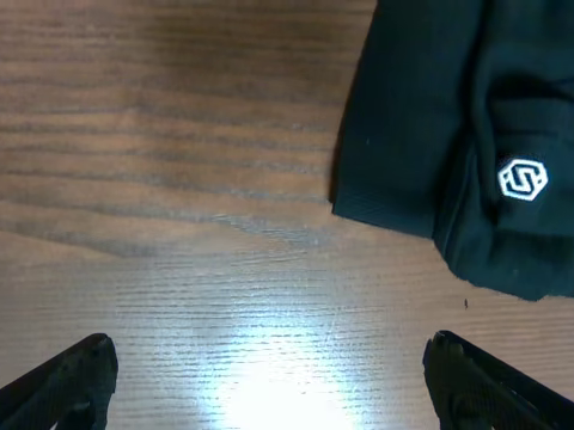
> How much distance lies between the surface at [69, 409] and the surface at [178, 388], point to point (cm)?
13.8 cm.
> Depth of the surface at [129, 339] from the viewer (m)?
0.194 m.
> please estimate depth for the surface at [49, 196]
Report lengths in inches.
7.1 in.
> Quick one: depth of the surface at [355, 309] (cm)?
20.5 cm.
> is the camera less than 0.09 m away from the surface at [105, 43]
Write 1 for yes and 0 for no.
0
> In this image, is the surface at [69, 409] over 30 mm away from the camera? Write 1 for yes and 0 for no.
1
